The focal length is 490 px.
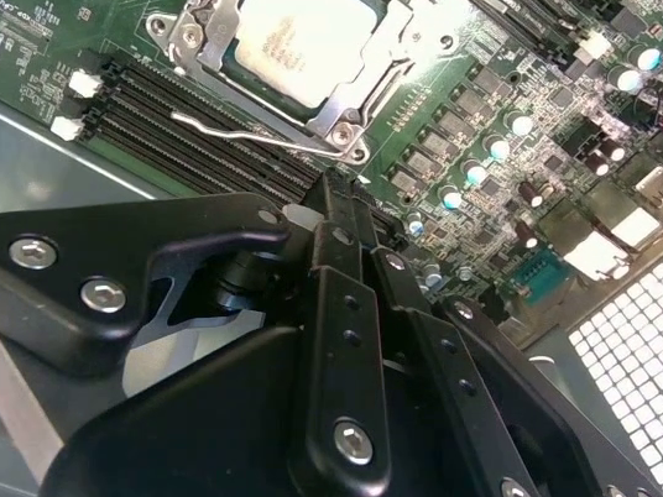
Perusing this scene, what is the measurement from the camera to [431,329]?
0.320 ft

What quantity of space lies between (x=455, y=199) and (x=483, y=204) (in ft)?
0.064

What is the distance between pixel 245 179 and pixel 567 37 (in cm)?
13.6

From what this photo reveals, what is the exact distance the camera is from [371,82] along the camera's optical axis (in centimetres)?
18.8

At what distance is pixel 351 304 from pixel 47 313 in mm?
52

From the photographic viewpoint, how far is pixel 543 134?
0.685 feet

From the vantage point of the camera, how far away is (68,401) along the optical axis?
0.209ft

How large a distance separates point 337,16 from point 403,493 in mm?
156

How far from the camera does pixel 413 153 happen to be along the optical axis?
0.673 ft

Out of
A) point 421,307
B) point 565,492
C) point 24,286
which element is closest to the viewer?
point 24,286

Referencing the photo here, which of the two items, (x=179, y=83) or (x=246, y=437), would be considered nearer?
(x=246, y=437)

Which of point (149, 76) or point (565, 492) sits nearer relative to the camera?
point (565, 492)

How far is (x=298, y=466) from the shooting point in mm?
62

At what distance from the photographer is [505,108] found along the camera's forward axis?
0.201 metres

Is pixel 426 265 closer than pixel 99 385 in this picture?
No

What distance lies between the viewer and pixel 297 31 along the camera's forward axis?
0.572ft

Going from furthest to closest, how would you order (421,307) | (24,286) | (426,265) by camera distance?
(426,265), (421,307), (24,286)

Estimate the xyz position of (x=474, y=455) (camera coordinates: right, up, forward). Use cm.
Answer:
(2.0, -2.9, 7.1)

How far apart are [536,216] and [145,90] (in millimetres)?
180

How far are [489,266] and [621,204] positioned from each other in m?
0.064

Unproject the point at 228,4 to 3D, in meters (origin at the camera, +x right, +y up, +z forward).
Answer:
(-0.037, 0.087, 0.169)

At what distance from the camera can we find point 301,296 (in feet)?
0.328

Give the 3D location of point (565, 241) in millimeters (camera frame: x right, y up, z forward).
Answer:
(99, 3, 214)
